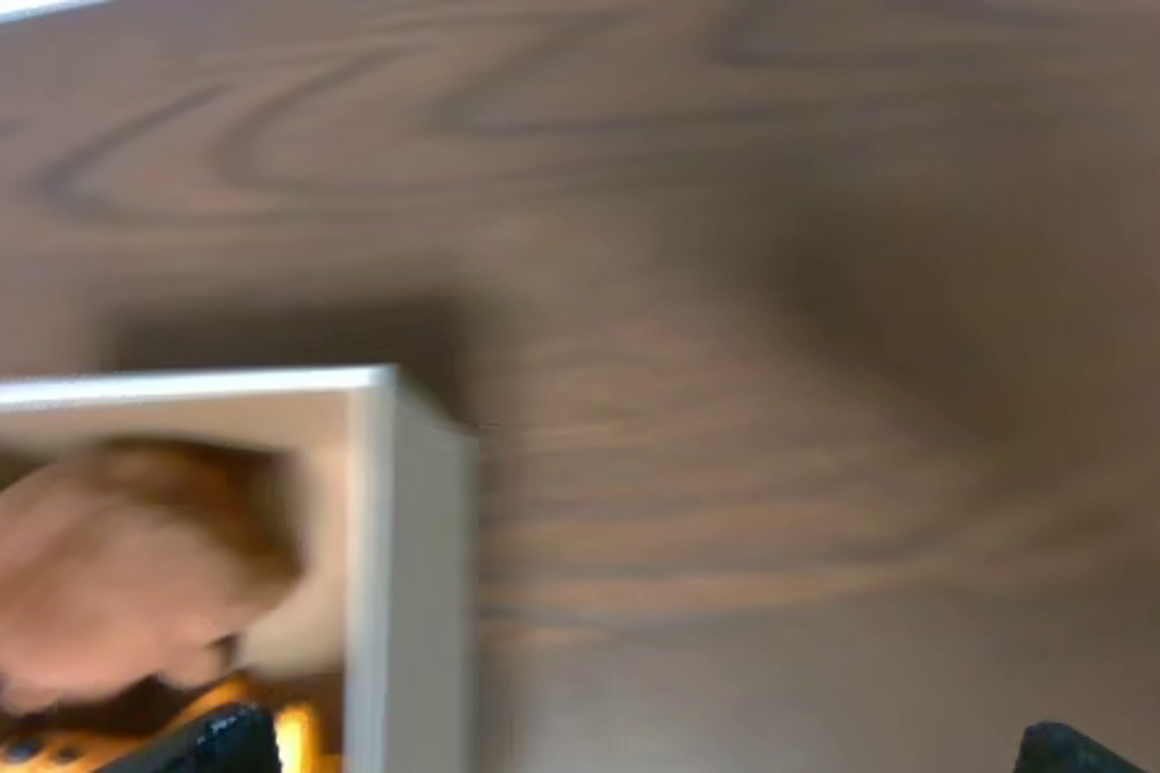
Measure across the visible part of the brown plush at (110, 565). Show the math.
True size ≈ 8.6 cm
Edge pixels: (92, 448), (130, 685)
Size in pixels = sqrt((130 - 92)^2 + (685 - 448)^2) = 240 px
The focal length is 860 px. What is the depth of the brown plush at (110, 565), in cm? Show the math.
Distance = focal length * true size / size in pixels = 860 * 8.6 / 240 = 30.8 cm
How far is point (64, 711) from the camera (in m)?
0.324
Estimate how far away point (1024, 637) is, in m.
0.327
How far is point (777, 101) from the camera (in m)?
0.381
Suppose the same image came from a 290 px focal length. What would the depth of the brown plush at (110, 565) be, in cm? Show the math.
Distance = focal length * true size / size in pixels = 290 * 8.6 / 240 = 10.4 cm
